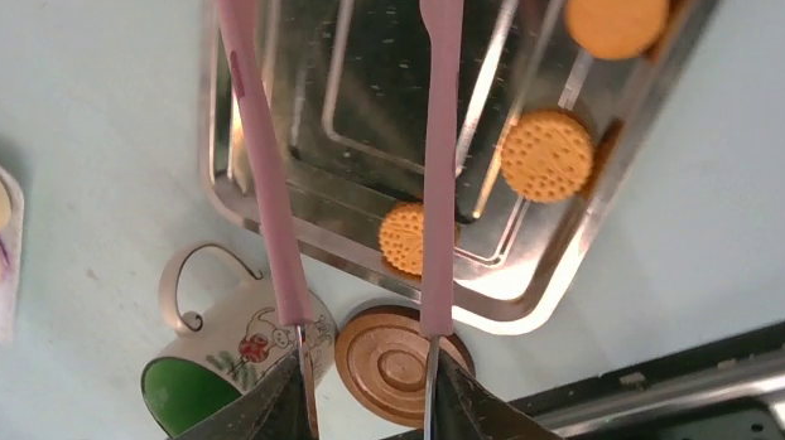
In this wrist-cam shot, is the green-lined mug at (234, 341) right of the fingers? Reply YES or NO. NO.
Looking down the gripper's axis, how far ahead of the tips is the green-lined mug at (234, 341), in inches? 4.7 in.
